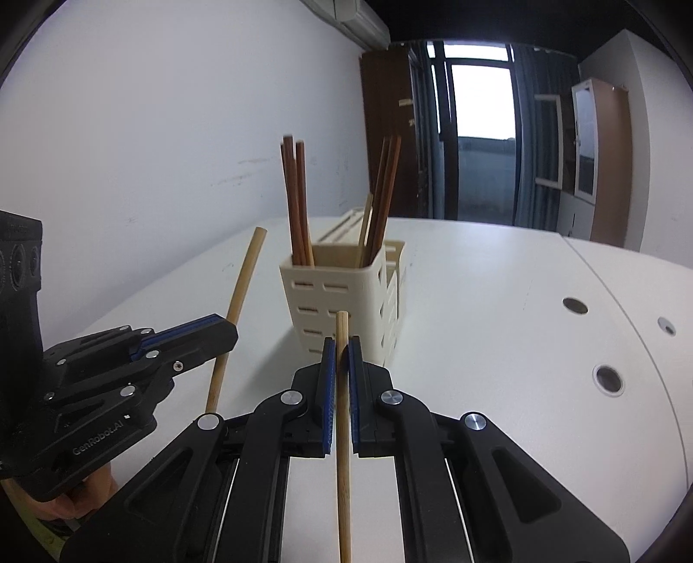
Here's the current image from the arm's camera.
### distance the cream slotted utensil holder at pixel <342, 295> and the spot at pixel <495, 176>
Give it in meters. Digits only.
3.15

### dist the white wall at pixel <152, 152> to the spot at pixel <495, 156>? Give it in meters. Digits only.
3.11

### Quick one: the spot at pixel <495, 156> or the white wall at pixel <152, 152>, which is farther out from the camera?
spot at pixel <495, 156>

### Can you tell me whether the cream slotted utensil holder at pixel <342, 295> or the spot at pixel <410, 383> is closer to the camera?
cream slotted utensil holder at pixel <342, 295>

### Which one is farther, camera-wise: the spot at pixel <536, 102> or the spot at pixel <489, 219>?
spot at pixel <489, 219>

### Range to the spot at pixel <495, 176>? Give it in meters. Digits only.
2.51

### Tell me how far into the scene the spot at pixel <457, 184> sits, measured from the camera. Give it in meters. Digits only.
2.74

